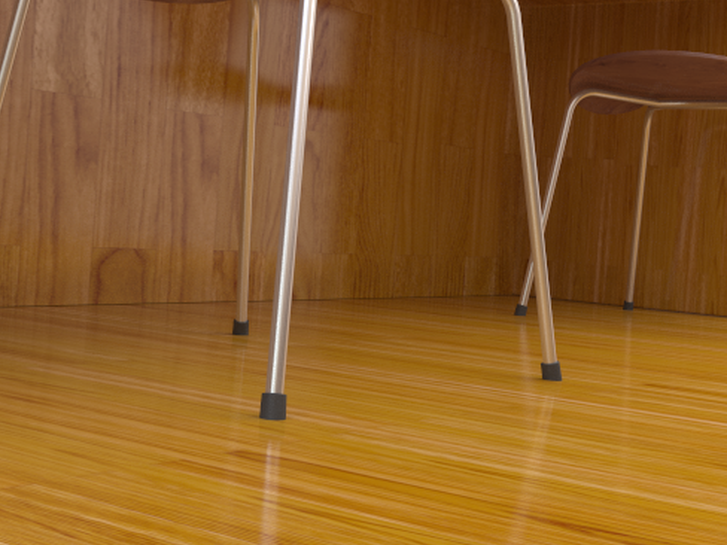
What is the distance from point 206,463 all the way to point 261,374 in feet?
1.27

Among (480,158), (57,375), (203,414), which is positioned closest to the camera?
(203,414)

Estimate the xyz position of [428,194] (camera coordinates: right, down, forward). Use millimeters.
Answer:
(110, -135, 2284)

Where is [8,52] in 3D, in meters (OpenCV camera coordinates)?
(-0.29, -0.18, 1.07)

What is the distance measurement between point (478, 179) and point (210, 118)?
0.76 m

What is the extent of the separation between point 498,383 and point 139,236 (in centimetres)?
70

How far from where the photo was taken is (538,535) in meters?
0.60

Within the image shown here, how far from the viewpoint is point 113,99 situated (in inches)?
64.5

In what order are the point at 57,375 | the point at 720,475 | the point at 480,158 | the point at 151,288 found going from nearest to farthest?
the point at 720,475
the point at 57,375
the point at 151,288
the point at 480,158

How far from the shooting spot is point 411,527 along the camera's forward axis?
0.59 metres

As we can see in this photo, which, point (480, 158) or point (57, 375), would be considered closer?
point (57, 375)

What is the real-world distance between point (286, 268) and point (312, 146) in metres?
1.14

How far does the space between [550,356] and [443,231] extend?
115 cm

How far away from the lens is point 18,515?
553mm

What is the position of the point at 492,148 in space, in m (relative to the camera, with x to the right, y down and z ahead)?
(0.24, -0.23, 2.46)

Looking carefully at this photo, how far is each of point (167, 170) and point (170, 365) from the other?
68cm

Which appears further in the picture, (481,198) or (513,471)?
(481,198)

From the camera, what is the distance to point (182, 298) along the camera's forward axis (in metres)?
1.78

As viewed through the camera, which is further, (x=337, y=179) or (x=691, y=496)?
(x=337, y=179)

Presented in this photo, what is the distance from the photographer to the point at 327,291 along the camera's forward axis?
2.06 m

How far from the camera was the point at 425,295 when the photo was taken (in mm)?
2304

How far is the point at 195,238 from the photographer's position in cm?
179

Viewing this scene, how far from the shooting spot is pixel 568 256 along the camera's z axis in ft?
8.22
